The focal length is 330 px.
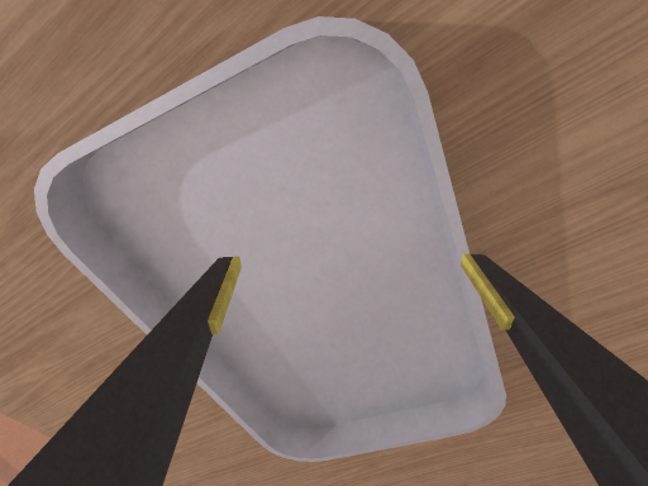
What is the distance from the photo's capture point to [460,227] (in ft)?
0.568

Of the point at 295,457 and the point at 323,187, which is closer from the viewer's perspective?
the point at 323,187

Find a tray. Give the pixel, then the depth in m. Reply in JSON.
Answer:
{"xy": [308, 237], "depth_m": 0.212}

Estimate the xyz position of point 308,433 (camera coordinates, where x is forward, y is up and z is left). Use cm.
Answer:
(32.9, -19.0, 1.6)

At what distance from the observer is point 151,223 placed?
209mm

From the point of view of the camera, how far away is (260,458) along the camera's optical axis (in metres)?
0.376

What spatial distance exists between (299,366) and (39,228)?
21.2cm

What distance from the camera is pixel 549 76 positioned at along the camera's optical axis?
0.531ft

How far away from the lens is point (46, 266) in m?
0.234

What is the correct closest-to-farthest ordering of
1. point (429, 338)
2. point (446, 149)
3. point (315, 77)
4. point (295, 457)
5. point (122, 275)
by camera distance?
point (315, 77) < point (446, 149) < point (122, 275) < point (429, 338) < point (295, 457)

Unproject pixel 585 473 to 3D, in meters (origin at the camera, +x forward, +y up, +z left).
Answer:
(0.375, -0.263, -0.298)

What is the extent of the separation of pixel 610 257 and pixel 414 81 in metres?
0.188

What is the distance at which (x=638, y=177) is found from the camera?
18.8 cm

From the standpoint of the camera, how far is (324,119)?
0.567 ft

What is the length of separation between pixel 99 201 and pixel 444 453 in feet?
1.323

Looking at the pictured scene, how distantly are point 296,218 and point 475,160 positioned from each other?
109 millimetres

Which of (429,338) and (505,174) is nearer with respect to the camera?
(505,174)

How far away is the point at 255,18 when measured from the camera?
0.500 ft
